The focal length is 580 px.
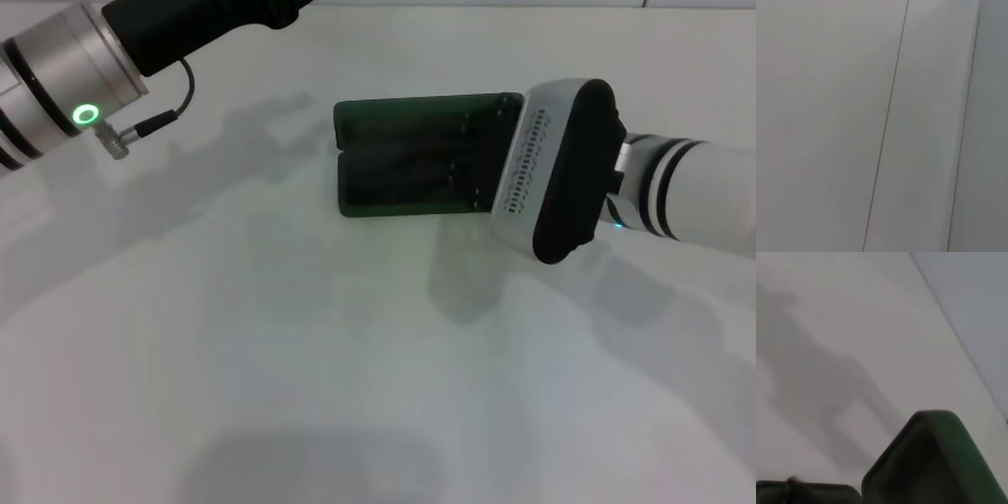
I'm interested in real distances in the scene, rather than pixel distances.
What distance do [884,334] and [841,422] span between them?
12.3cm

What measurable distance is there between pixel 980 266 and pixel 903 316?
89 mm

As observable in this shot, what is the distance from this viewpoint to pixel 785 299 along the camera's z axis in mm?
366

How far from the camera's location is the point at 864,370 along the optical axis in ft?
1.227

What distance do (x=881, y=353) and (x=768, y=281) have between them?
0.305 feet

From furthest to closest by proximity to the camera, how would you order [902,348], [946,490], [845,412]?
[902,348]
[845,412]
[946,490]

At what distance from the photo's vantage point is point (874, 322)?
0.431 metres

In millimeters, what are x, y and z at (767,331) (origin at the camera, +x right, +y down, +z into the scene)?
(-65, -26, 329)

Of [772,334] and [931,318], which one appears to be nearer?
[772,334]

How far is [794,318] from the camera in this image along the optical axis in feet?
1.174

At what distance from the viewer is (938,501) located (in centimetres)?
22.7

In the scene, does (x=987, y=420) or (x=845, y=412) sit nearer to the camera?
(x=845, y=412)

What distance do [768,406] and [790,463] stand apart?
3.3 cm

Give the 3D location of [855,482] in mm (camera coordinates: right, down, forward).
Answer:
(-13, 52, 295)

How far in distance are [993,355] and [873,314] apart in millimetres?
108

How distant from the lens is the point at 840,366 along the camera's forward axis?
0.359 meters

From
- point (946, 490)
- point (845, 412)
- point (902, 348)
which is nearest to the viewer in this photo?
point (946, 490)

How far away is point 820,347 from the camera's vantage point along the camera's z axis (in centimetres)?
35.7

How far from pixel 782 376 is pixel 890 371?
103mm

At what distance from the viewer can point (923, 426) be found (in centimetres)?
22.9

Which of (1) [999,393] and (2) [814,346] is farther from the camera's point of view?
(1) [999,393]

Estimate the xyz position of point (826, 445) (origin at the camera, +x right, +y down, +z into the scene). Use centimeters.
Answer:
(-2.8, 3.5, 30.0)

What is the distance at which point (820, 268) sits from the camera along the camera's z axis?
0.430 m
